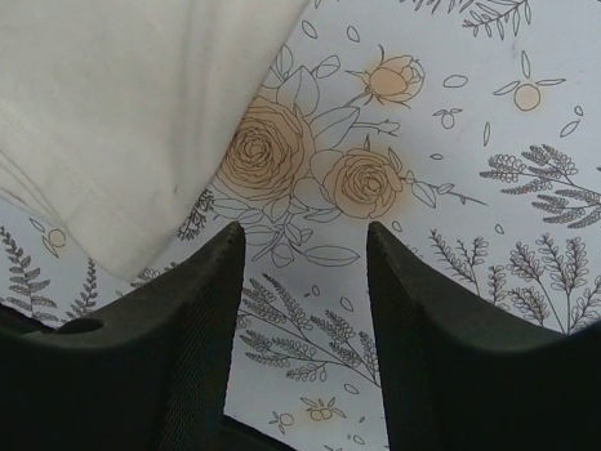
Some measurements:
Q1. Check whether the end effector's approach axis comes within 0.04m of the cloth at pixel x=97, y=5.
A1. No

Q2. After going 0.06m forward, am I still short of the cloth at pixel x=97, y=5?
A2. Yes

